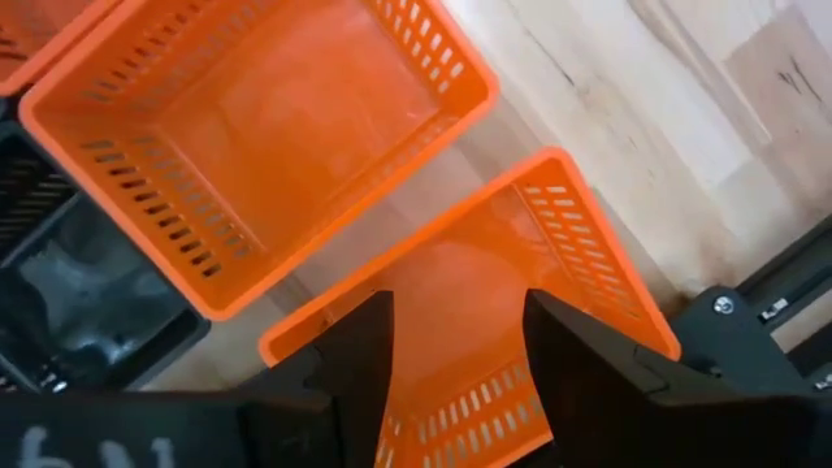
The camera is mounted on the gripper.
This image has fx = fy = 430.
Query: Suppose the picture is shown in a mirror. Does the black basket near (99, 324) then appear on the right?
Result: yes
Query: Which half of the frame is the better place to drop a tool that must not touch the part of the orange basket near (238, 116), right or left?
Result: right
